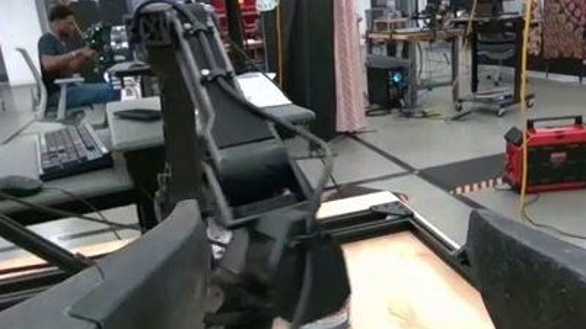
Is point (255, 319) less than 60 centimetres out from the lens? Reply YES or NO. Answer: YES.
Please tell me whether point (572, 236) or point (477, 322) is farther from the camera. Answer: Point (572, 236).
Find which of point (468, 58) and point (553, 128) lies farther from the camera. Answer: Point (468, 58).
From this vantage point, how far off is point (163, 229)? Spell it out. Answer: Nine centimetres.
